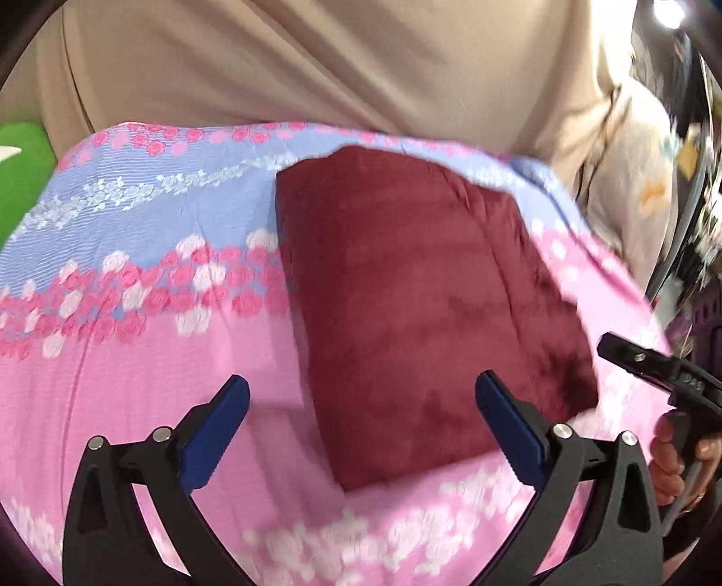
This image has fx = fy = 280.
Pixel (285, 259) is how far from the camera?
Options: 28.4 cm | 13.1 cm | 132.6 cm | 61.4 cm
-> 28.4 cm
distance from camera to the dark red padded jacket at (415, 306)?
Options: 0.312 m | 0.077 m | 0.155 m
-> 0.155 m
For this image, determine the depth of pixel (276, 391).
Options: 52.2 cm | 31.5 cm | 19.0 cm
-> 19.0 cm
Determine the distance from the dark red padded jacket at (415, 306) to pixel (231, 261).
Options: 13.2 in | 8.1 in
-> 8.1 in
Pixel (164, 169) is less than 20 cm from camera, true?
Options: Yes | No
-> No
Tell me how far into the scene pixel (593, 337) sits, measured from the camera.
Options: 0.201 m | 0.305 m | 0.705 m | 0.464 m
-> 0.305 m
